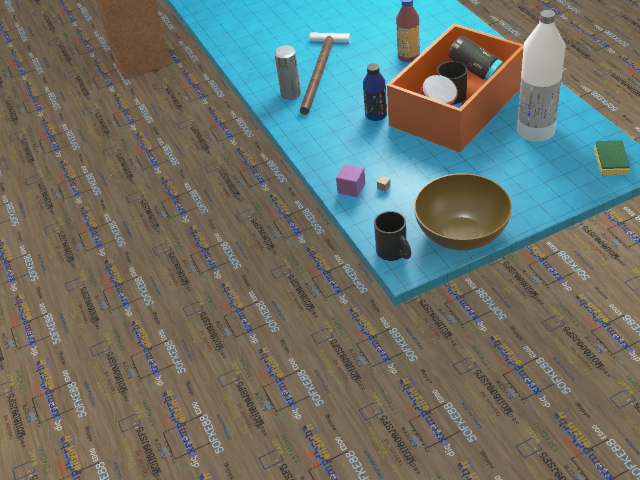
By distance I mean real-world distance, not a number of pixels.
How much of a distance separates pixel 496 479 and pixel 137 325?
128.1cm

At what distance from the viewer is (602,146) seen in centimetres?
195.6

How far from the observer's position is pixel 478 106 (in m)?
2.009

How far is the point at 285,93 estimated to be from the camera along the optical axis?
7.276 feet

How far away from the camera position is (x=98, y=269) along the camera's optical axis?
123.86 inches

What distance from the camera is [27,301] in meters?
3.068

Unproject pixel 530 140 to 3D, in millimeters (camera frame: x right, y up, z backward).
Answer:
(491, 232, -2030)

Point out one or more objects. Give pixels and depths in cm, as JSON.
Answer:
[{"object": "sponge", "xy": [611, 157], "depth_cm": 192.7}, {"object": "hammer", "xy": [321, 64], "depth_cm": 229.1}]

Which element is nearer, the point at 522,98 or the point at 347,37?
the point at 522,98

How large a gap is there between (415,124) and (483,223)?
0.341 m

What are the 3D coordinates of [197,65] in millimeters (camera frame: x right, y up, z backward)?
(-565, 805, -4015)

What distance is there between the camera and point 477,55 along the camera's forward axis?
6.883ft

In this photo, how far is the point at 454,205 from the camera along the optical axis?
1.881 meters

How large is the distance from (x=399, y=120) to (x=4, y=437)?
157.8 centimetres

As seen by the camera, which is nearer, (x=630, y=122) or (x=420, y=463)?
(x=420, y=463)

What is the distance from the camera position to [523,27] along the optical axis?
397.6 centimetres

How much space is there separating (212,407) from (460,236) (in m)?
1.177
